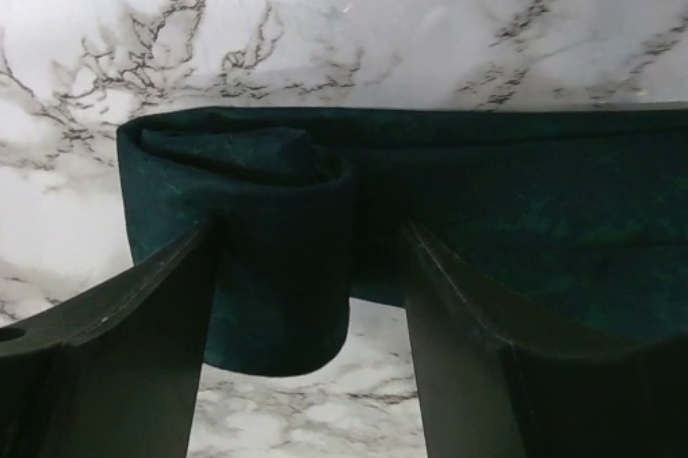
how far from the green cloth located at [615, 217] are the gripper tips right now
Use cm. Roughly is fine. 8 cm
